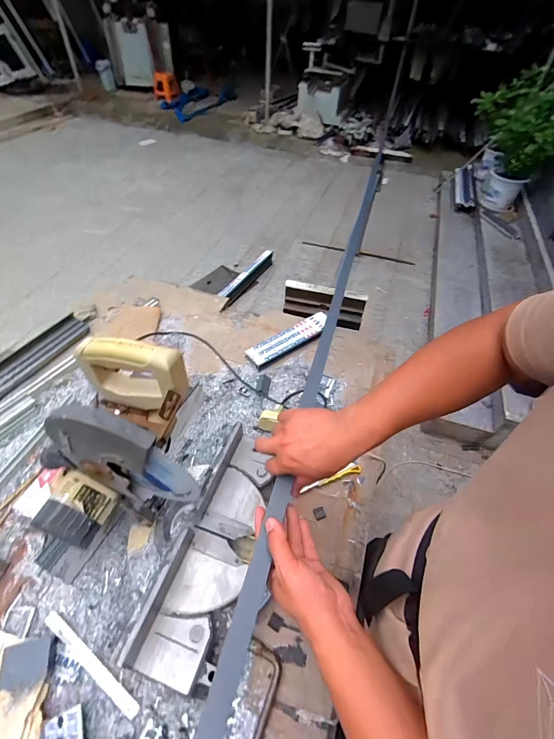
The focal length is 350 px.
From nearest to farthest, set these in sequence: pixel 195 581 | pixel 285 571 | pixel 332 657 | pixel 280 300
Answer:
pixel 332 657, pixel 285 571, pixel 195 581, pixel 280 300

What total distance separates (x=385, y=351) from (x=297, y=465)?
2.704 ft

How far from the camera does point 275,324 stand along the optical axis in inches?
48.80

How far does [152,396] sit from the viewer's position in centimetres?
52.2

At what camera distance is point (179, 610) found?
0.628 metres

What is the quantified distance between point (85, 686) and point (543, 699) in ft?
2.418

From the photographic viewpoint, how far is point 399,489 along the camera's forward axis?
159.2 centimetres

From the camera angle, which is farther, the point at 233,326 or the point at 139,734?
the point at 233,326

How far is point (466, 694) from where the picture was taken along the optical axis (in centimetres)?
26.7

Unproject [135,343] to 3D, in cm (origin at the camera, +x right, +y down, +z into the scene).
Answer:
(-19.5, -3.5, 47.6)

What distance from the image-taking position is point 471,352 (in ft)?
1.360

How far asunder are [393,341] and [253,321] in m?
1.328

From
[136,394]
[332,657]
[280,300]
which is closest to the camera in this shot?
[332,657]

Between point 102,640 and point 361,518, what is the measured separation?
574 millimetres

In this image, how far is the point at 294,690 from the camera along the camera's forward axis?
24.32 inches

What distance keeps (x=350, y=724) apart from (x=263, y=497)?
0.464m

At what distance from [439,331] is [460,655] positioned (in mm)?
2160

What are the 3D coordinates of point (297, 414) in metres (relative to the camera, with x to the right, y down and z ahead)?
(0.031, 0.066, 0.513)

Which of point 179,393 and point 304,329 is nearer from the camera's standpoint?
point 179,393

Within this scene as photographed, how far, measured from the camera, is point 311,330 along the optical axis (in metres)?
1.164

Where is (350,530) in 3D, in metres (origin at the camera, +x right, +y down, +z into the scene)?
(0.169, 0.372, 0.799)

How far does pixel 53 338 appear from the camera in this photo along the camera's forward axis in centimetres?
106.2

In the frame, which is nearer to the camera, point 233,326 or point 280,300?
point 233,326
